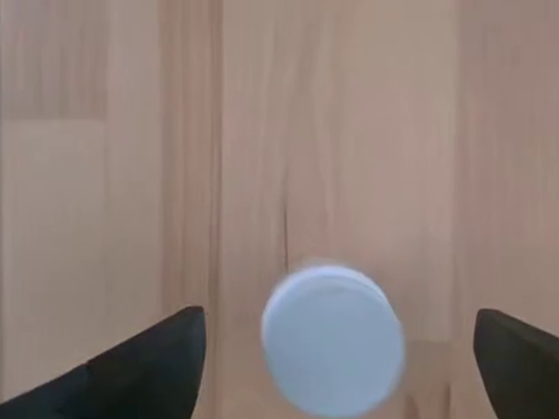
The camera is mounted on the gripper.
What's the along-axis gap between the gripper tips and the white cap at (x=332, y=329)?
About 10mm
